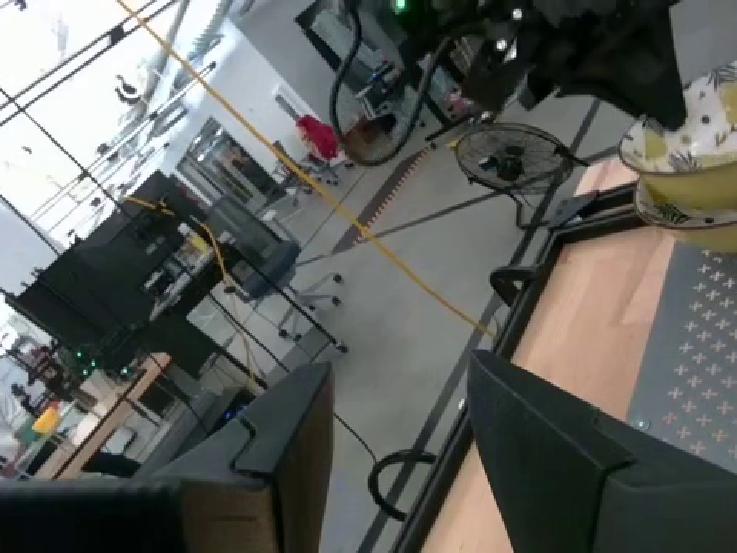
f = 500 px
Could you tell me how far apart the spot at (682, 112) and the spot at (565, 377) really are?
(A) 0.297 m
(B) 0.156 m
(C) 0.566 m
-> (A)
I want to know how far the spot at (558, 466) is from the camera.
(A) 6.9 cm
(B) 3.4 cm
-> (A)
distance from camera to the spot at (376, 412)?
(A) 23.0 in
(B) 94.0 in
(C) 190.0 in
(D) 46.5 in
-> (B)
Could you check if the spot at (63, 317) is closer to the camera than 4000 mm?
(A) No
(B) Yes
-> (B)
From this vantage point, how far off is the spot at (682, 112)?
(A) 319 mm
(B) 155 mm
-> (A)
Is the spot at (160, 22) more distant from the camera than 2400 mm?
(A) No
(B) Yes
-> (B)
